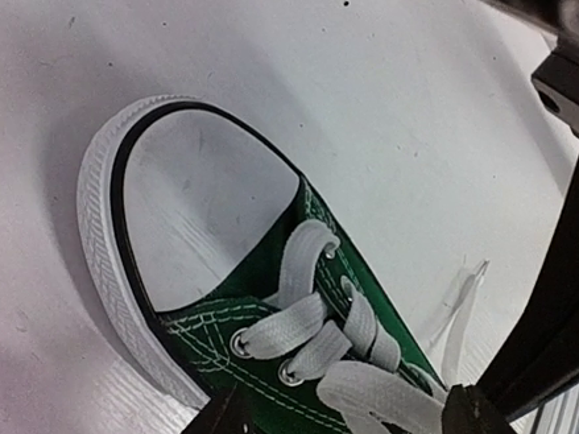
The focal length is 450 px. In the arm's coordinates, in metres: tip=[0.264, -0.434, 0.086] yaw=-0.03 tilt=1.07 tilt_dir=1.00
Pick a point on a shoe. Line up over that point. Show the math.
Shoe: pixel (231, 280)
Where the gripper would land: (206, 380)
Gap right in the picture ≈ -0.014 m, ignoring height (the point only appears right of the landing spot because of the viewpoint)
Gap up in the picture ≈ 0.032 m
Picture right, in the arm's axes = (cos(yaw), sin(yaw)) = (cos(-0.03), sin(-0.03)) = (1.000, -0.030)
Picture up, in the arm's axes = (-sin(yaw), cos(yaw)) = (0.030, 1.000)
Move = gap right * picture right + gap up * picture up = -0.014 * (1.000, -0.030) + 0.032 * (0.030, 1.000) = (-0.013, 0.032) m
Target = tip + move = (0.264, -0.434) + (-0.013, 0.032) = (0.251, -0.402) m
Length of the move = sqrt((-0.013)^2 + 0.032^2) = 0.035 m
Lined up already (within 0.02 m)? 0.035 >= 0.02, so no
